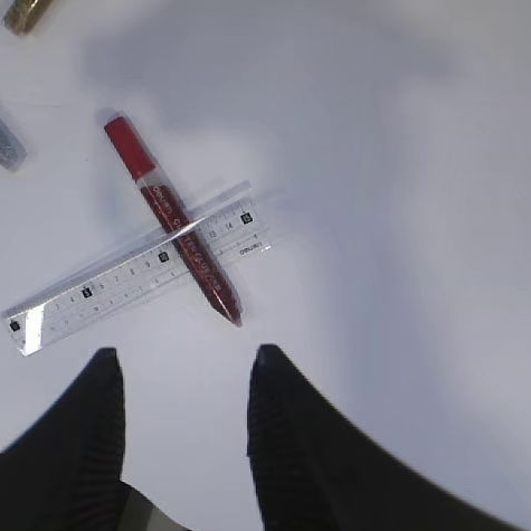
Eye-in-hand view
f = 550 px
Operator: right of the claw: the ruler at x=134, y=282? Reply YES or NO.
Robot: NO
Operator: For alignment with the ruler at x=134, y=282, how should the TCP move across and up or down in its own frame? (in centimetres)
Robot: 2.5 cm to the left, 7.1 cm down
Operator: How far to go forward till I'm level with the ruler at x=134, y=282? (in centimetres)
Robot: about 17.1 cm
